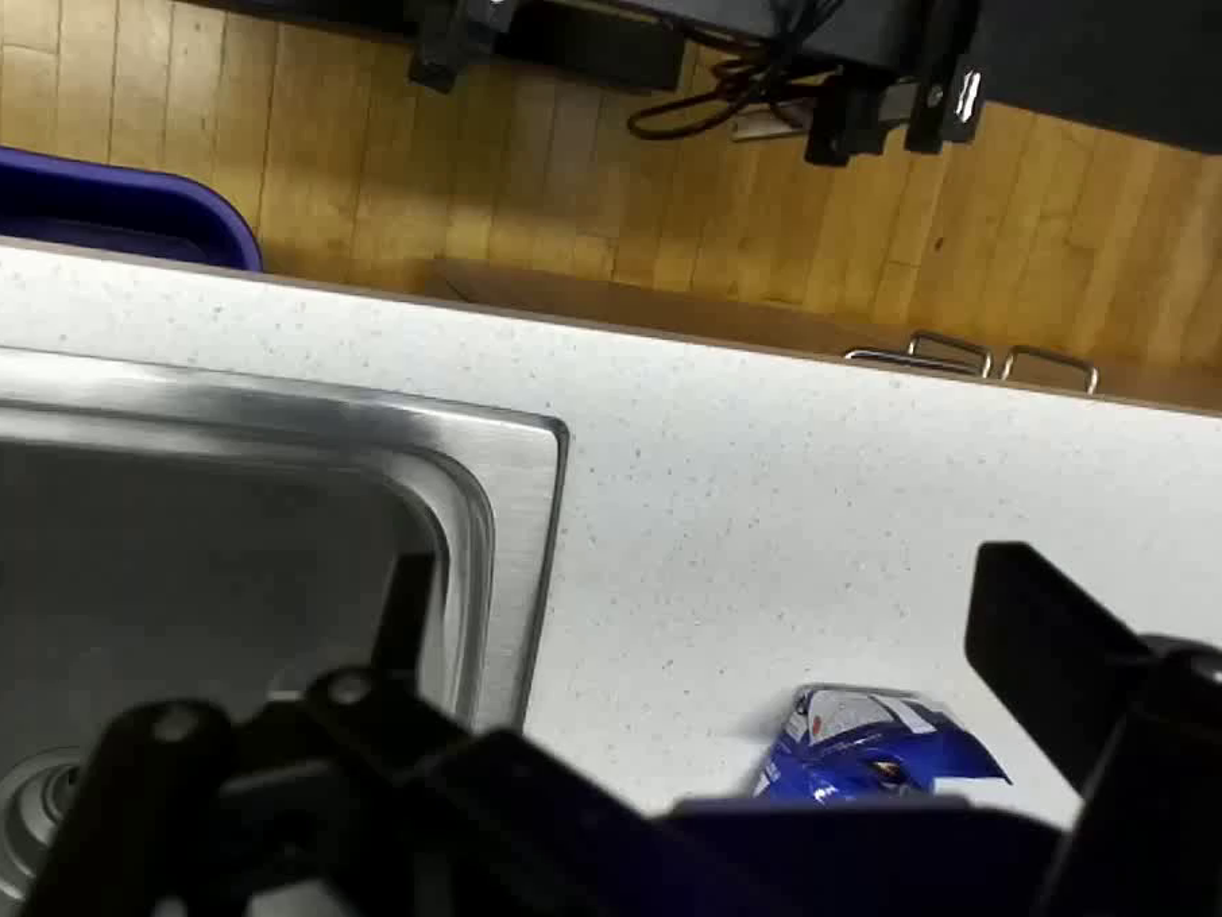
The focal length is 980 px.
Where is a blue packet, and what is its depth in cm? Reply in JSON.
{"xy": [867, 743], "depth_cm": 48.8}
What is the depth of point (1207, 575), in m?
0.587
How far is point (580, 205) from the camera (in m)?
1.336
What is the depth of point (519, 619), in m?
0.488
